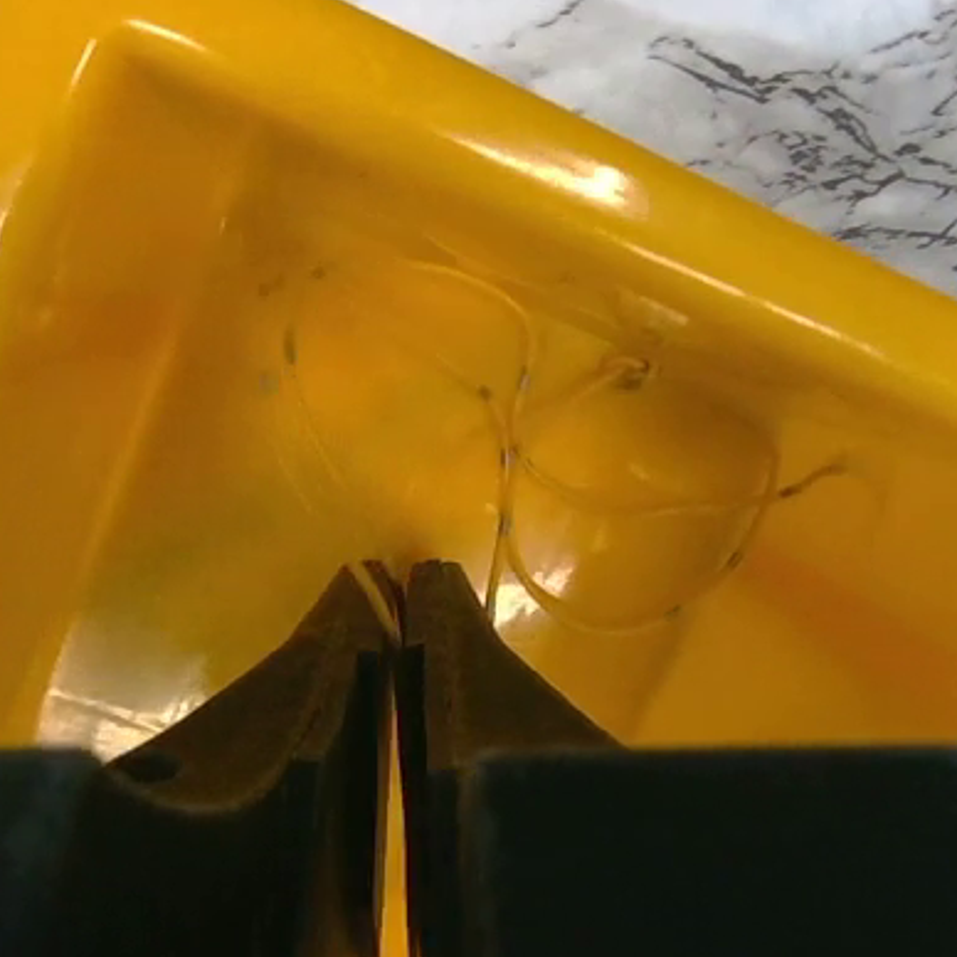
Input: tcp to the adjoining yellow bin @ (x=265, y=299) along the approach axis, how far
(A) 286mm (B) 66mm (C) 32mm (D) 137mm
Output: (C) 32mm
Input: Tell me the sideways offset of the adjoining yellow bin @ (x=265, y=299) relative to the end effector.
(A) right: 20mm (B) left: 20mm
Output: (B) left: 20mm
